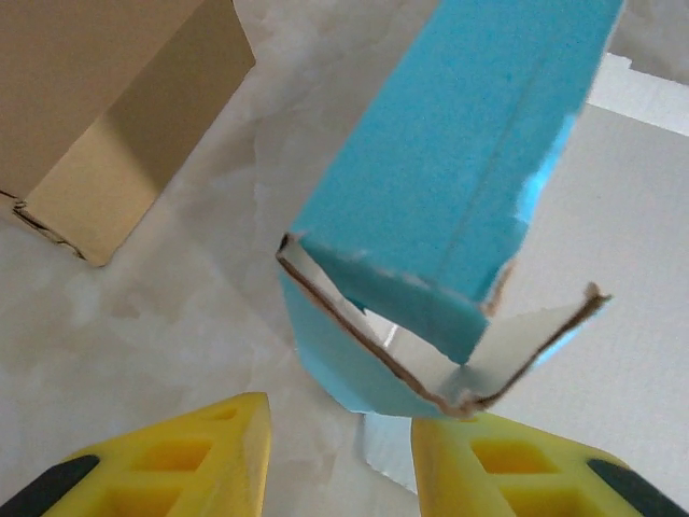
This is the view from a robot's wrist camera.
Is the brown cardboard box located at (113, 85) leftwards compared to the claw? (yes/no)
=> yes
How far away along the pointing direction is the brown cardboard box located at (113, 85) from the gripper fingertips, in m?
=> about 0.128m
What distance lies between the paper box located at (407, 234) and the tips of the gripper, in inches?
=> about 2.4in
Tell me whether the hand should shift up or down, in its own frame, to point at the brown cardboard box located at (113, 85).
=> up
